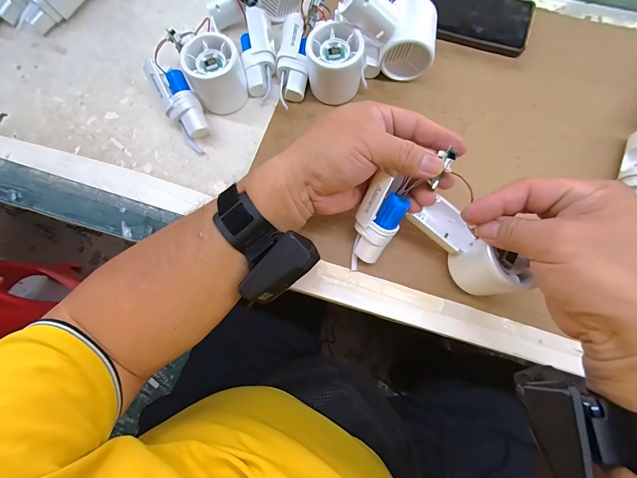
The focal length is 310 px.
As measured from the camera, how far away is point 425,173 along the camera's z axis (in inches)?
9.17

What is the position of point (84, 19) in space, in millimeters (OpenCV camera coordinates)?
(-301, -281, 394)

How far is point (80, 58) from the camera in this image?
1.239ft

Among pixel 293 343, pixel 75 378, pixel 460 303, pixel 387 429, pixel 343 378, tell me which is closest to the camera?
pixel 75 378

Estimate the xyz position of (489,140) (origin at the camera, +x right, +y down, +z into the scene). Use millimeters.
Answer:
(189, -109, 339)

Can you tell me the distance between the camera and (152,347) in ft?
0.847

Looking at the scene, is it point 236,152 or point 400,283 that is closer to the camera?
point 400,283

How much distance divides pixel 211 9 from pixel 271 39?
7.6 cm

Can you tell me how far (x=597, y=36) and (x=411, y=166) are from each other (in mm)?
352

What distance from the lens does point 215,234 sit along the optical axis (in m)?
0.248

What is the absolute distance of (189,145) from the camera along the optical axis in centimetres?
34.3

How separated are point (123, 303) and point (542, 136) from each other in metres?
0.442

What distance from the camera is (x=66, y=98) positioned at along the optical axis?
14.52 inches

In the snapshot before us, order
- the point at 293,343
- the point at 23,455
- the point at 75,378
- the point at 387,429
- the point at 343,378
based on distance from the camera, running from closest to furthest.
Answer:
the point at 23,455
the point at 75,378
the point at 387,429
the point at 343,378
the point at 293,343

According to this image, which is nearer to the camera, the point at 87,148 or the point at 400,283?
the point at 400,283

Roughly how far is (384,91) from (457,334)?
27.4cm

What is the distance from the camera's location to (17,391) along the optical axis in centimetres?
18.9

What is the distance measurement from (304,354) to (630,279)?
379mm

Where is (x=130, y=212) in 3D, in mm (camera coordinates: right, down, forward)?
(-202, -28, 330)

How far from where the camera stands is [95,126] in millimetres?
359

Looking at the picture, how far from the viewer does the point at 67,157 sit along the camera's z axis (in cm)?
34.9

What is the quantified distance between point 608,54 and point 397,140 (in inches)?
13.58
